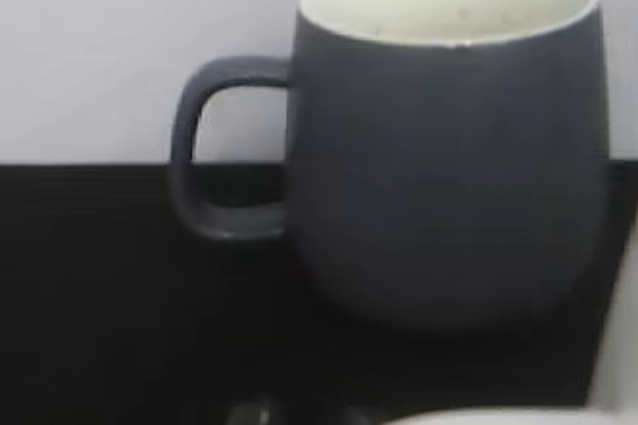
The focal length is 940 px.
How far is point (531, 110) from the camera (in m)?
0.224
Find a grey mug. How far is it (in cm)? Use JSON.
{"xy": [442, 77], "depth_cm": 21.9}
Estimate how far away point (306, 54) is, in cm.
24.1
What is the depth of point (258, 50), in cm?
34.3
